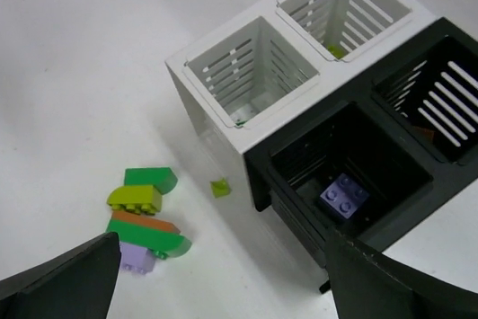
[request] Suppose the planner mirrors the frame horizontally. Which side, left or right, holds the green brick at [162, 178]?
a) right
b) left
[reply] a) right
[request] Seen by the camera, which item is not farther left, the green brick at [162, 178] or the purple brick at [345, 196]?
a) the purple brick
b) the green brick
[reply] a) the purple brick
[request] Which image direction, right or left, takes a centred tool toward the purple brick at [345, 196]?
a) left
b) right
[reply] b) right
